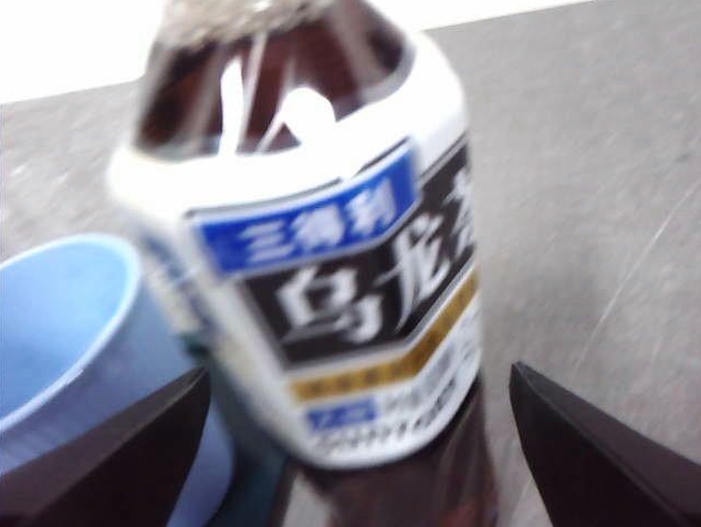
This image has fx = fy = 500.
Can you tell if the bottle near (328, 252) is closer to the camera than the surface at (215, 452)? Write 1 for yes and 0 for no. 1
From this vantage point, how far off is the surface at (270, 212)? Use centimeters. 6.8 centimeters.
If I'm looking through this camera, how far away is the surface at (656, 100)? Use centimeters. 35.8 centimeters.
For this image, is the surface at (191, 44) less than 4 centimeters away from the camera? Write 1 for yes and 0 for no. 0
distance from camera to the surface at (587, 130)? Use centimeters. 35.1 centimeters.
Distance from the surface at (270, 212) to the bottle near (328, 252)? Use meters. 0.011 meters.
